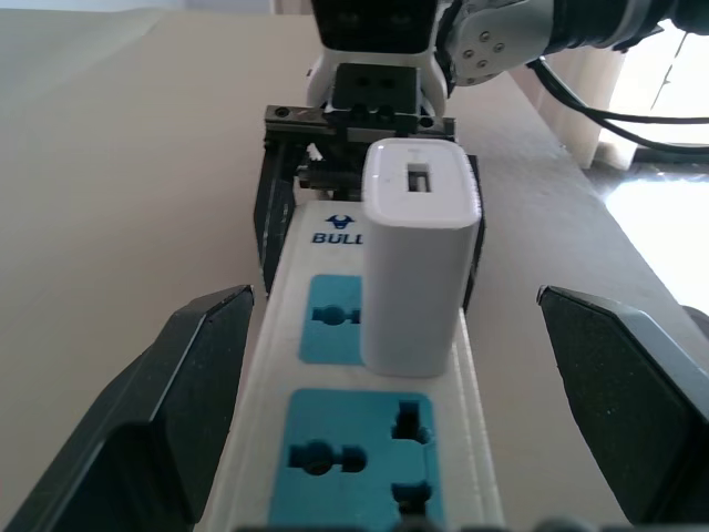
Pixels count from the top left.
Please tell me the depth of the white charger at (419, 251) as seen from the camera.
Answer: about 0.083 m
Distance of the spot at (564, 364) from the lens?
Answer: about 0.093 m
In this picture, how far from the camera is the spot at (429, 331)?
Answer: about 0.095 m
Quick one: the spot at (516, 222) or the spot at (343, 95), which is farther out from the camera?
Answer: the spot at (516, 222)
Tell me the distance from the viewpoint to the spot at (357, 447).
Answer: about 0.090 m
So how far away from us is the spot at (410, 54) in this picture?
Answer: about 0.186 m
